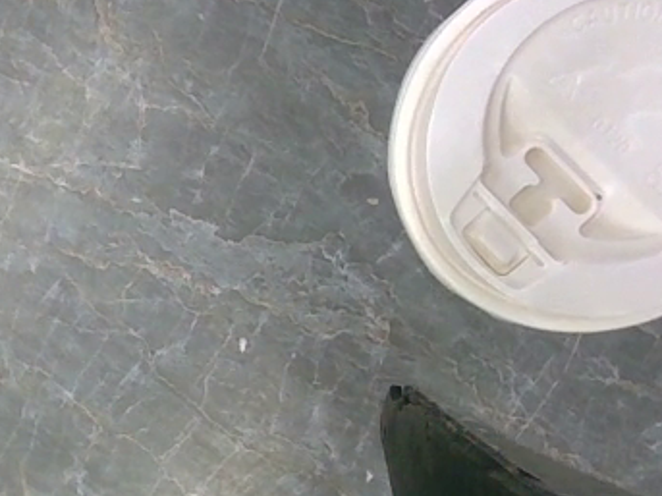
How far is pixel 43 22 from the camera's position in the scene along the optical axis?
31.8cm

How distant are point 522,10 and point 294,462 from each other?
0.20 m

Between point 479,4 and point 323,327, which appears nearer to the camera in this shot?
point 479,4

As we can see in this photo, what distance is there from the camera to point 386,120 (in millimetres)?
322

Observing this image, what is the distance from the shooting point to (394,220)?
1.071 feet

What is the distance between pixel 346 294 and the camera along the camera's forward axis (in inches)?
12.99

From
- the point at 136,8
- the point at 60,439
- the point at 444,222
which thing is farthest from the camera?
the point at 60,439

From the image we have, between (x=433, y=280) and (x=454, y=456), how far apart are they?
21.2 cm

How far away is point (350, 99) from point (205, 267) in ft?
0.27

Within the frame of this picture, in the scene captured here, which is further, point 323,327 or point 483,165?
point 323,327

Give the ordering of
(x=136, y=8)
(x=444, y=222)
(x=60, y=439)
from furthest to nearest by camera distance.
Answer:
1. (x=60, y=439)
2. (x=136, y=8)
3. (x=444, y=222)

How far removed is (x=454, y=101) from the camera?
206 millimetres

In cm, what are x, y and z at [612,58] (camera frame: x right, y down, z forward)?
(6.1, -4.2, 20.6)

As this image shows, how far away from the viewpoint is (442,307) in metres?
0.33

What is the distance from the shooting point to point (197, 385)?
33.5 cm

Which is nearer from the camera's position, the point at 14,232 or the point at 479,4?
the point at 479,4

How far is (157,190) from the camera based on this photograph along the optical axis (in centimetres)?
32.6

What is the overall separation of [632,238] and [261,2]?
168 millimetres

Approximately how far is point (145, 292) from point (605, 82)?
0.19m

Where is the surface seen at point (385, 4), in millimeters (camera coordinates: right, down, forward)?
(17, -87, 318)

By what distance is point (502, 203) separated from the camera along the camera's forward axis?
208 mm

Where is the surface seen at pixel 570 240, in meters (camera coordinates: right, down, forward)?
(0.054, -0.001, 0.209)

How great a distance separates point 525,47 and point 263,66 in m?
0.13
